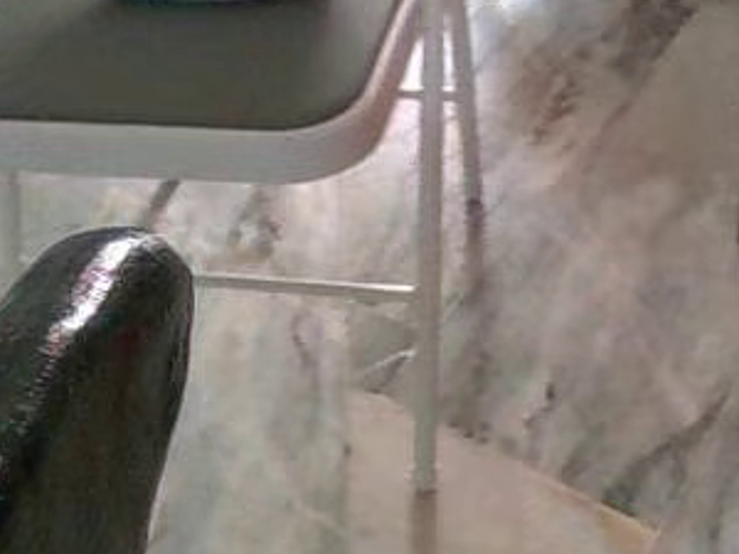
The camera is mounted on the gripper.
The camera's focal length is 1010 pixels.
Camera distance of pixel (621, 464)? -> Looks like 88.6 cm.
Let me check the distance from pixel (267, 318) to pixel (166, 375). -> Looks like 95.7 cm.
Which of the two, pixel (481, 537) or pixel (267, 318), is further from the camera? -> Pixel (267, 318) is more distant.
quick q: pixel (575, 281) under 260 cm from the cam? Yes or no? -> yes
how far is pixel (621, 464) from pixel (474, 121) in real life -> Somewhere around 38.2 cm.
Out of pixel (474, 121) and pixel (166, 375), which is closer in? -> It looks like pixel (166, 375) is nearer.
